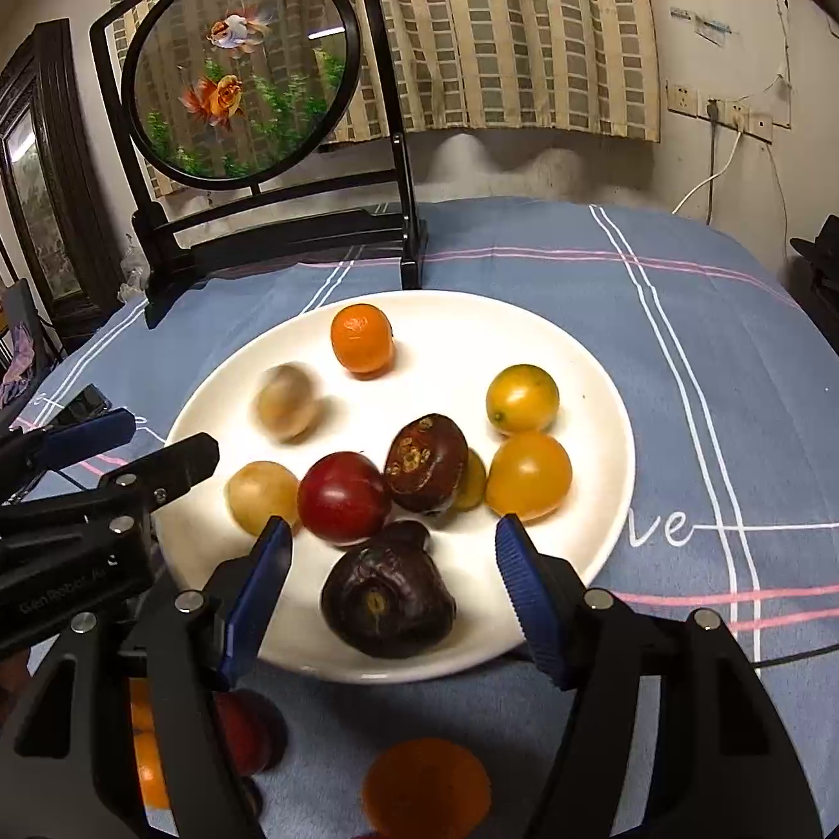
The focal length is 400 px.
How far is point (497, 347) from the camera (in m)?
0.25
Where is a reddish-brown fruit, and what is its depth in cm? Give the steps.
Location: (424, 462)
Endpoints: (410, 512), (443, 415)
Apparent size = sqrt((443 - 410)^2 + (512 - 415)^2) = 102 px
Real size ≈ 4.2 cm
Depth = focal length * real size / apparent size = 400 * 4.2 / 102 = 16.5 cm
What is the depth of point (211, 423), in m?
0.24
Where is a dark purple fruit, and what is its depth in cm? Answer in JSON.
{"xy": [389, 600], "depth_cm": 12.2}
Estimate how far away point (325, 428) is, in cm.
24.2
